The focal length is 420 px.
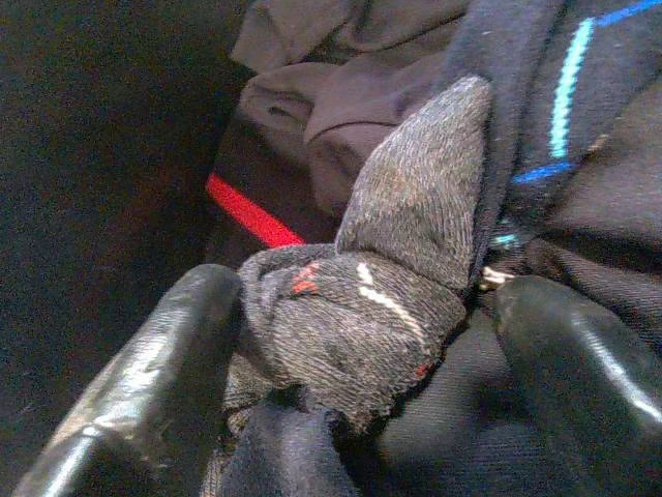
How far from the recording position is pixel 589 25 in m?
0.09

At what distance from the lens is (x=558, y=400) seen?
0.255 ft

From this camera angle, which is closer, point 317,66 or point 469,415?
point 469,415

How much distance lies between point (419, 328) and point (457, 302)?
0.040ft

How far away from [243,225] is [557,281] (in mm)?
178

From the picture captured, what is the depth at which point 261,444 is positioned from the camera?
0.308ft

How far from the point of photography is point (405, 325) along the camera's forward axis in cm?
9.6

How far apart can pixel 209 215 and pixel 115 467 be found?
202mm

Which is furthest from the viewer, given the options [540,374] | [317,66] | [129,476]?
[317,66]

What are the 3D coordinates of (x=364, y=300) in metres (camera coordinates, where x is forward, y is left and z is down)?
(0.097, -0.007, 0.012)

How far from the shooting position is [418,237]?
10.1 centimetres

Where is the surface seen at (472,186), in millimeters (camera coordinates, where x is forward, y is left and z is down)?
(101, -33, -14)

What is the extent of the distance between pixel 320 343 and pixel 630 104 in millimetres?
84

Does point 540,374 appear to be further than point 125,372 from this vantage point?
Yes

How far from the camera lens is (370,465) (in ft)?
0.34

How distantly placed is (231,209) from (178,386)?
0.612 ft

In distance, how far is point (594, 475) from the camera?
0.07m

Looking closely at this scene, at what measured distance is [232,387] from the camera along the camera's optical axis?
105 mm

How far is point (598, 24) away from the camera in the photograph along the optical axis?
3.61 inches

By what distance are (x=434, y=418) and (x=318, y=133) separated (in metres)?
0.12

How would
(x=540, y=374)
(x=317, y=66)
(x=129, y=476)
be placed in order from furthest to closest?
(x=317, y=66), (x=540, y=374), (x=129, y=476)

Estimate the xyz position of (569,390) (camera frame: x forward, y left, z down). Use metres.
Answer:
(0.075, -0.042, 0.026)
